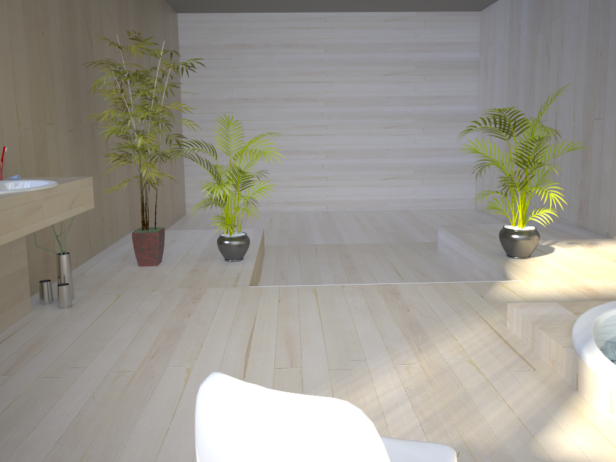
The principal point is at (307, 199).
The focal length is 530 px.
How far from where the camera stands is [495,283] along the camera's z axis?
350 centimetres

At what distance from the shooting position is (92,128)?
4.44 meters

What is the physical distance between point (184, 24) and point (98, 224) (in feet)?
14.5

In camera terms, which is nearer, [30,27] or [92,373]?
[92,373]

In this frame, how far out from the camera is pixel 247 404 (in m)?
0.72

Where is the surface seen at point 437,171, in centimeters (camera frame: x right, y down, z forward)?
(204, -43, 837)

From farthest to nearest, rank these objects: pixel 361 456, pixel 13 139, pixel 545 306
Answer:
pixel 13 139 > pixel 545 306 > pixel 361 456

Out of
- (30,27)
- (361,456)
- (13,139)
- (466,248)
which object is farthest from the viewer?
(466,248)

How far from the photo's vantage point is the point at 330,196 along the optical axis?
836 centimetres

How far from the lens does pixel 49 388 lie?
215cm

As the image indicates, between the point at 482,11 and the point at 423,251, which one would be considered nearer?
the point at 423,251

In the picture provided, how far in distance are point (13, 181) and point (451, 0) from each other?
6433mm

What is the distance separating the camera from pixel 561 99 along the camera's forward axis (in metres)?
5.71

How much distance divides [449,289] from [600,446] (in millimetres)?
1683

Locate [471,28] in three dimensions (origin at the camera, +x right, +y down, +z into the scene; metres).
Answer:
(2.48, -2.59, 8.10)

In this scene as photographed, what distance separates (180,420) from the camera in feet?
6.23

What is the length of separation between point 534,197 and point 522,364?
4.52 metres

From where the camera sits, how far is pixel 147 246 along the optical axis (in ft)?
13.2

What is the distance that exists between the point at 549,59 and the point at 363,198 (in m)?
3.41

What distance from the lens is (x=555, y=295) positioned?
3.23 m

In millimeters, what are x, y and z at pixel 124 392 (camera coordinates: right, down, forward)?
(-727, 765, 2105)

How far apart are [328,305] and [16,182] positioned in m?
1.78

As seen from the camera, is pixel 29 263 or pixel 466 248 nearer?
pixel 29 263
